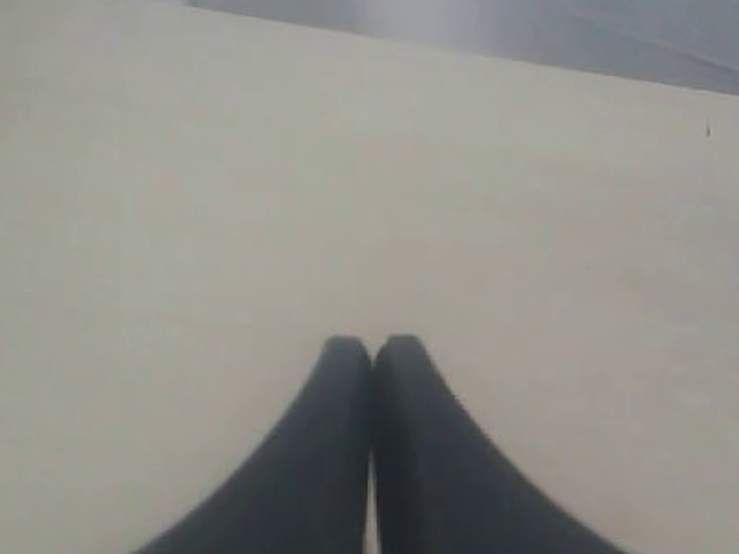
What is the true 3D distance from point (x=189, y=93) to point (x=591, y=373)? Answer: ~31.6 cm
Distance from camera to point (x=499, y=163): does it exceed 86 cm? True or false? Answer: false
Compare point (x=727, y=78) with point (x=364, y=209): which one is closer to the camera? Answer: point (x=364, y=209)
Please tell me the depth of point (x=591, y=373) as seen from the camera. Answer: ~41.2 cm
